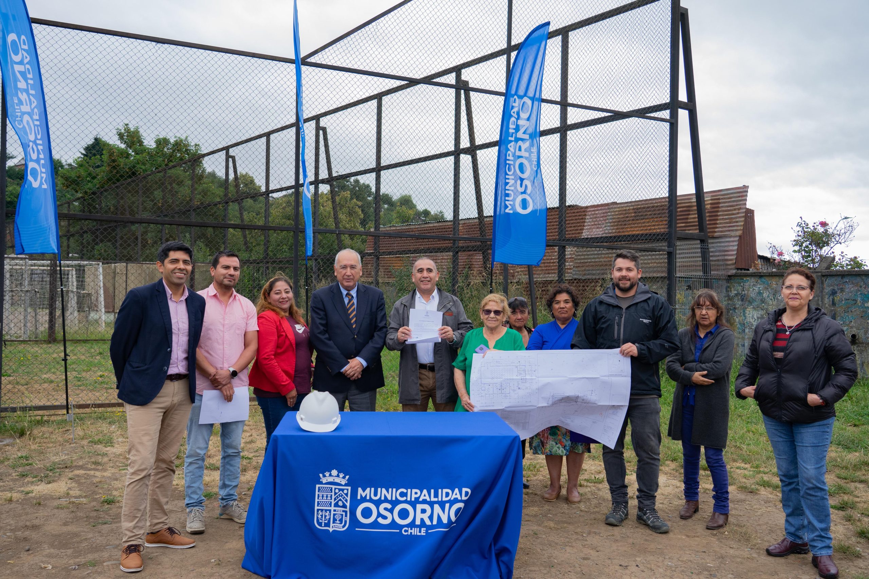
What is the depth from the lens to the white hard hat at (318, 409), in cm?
356.1
